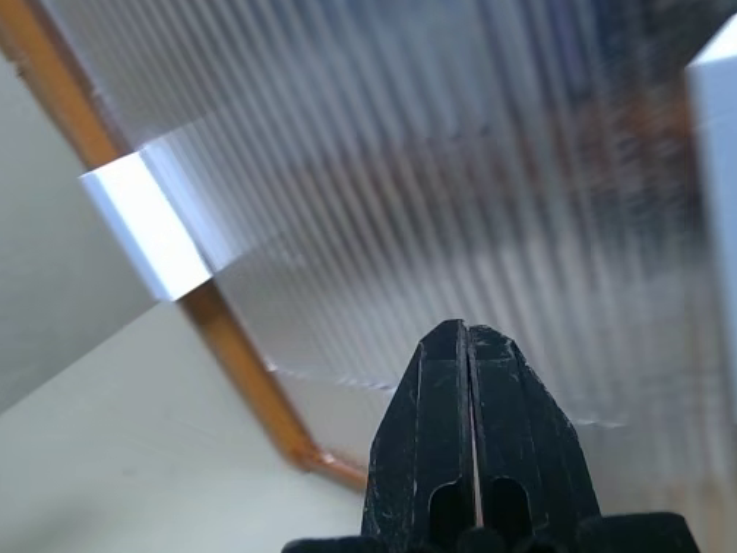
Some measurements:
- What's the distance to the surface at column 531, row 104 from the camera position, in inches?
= 4.7
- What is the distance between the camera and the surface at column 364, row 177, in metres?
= 0.166
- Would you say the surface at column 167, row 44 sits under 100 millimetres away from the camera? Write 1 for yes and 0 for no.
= 0
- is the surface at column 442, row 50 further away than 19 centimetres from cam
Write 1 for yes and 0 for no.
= 0
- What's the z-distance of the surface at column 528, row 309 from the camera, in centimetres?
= 15.4
